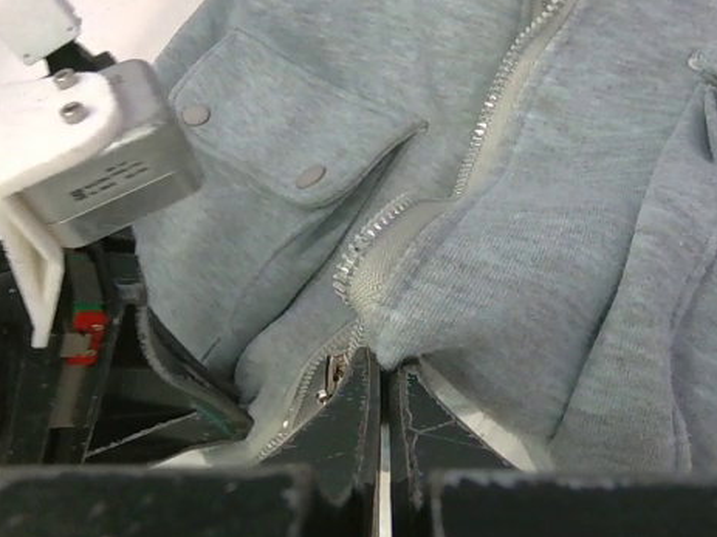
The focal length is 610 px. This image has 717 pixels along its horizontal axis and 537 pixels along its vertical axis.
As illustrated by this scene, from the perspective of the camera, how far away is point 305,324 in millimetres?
279

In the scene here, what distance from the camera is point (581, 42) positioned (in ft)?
0.676

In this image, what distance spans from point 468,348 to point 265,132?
0.713 ft

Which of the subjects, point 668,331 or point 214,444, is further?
point 214,444

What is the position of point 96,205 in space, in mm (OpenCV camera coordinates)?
(-64, -15, 151)

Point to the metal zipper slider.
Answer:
[330, 372]

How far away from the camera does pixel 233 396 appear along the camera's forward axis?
0.876 ft

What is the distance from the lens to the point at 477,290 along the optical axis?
13.8cm

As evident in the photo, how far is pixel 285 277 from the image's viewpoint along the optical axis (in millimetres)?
287

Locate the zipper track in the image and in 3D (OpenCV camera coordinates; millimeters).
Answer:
[511, 85], at (51, -61, 200)

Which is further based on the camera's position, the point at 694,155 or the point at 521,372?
the point at 694,155

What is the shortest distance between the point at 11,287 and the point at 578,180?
179mm

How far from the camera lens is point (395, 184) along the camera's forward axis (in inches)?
11.24

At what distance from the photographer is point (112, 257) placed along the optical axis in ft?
0.633

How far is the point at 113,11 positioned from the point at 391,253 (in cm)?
41.6

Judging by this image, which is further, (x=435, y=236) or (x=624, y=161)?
(x=624, y=161)

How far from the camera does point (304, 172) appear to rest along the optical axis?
300mm

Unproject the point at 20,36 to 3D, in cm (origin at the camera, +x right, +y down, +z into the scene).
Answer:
(-8.7, -6.0, 16.3)

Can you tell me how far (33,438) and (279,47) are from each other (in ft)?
0.775
